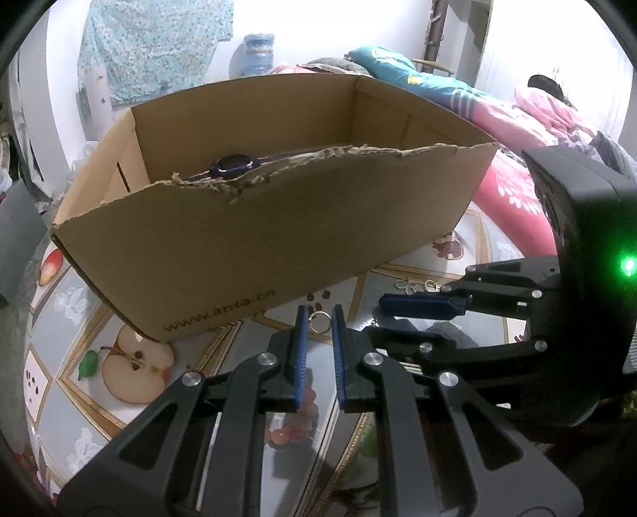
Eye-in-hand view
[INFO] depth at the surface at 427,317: 5.9 in
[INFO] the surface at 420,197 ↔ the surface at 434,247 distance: 3.7 in
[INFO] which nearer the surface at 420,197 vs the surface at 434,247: the surface at 420,197
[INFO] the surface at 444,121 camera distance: 7.8 in
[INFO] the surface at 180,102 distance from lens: 7.8 in
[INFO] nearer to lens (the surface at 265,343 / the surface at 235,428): the surface at 235,428
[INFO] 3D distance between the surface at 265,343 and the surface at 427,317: 4.3 in
